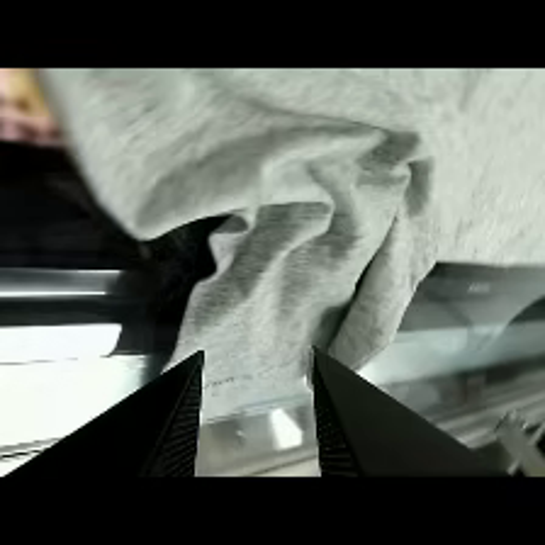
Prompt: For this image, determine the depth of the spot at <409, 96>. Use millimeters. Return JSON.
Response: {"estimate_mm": 225}

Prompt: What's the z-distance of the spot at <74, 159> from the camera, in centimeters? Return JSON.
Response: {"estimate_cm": 16.7}

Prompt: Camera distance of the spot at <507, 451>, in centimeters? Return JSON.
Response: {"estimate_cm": 48.2}

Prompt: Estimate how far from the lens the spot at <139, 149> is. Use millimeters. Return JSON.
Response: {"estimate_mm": 173}

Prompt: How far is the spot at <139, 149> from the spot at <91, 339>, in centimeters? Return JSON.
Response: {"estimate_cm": 7.3}

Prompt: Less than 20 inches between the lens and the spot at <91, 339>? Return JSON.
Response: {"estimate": true}

